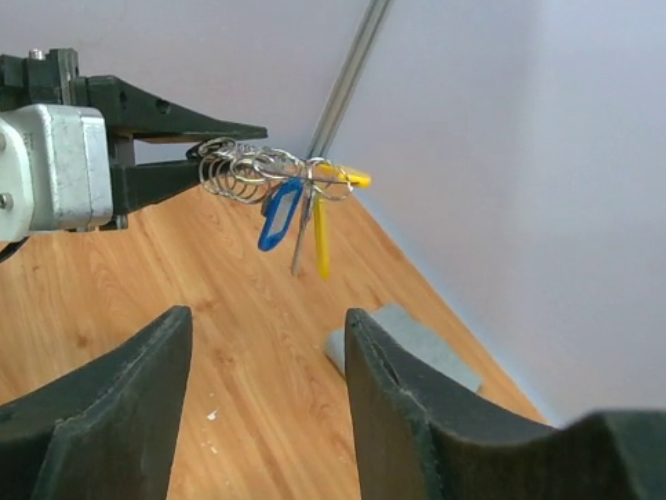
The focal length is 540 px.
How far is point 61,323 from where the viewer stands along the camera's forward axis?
0.608m

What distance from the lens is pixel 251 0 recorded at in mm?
867

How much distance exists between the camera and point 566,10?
75.7 cm

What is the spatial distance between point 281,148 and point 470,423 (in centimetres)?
108.7

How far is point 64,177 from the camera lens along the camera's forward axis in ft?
0.559

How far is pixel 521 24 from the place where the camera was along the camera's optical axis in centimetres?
80.9

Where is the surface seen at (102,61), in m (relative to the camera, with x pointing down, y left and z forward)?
(-0.291, 0.356, 0.800)

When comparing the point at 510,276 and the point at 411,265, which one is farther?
the point at 411,265

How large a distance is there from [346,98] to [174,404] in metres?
1.032

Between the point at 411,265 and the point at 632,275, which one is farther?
the point at 411,265

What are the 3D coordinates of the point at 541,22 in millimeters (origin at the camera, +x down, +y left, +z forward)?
(-323, -295, 785)

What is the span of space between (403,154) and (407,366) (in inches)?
36.74

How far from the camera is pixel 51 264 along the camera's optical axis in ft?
2.190

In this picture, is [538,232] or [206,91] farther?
[206,91]

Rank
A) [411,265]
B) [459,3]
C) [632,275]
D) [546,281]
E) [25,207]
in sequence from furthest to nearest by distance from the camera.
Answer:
[411,265]
[459,3]
[546,281]
[632,275]
[25,207]

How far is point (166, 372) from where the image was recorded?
11.7 centimetres

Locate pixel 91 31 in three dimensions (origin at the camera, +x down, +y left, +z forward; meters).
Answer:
(-0.323, 0.356, 0.762)

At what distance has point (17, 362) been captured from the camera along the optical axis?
0.550 meters

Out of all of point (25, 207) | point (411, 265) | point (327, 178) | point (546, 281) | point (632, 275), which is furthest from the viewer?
point (411, 265)

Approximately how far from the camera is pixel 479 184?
0.886m

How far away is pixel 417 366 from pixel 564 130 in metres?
0.762

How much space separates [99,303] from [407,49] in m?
0.685

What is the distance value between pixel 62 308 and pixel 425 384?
0.634 m
